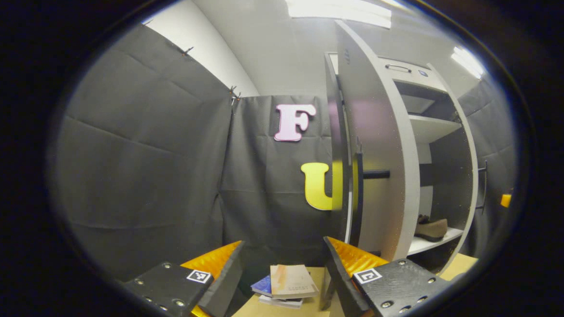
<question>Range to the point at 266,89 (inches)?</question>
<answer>104.4 inches</answer>
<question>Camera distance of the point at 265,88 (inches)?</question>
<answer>104.0 inches</answer>
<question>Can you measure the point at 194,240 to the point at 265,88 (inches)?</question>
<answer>112.2 inches</answer>
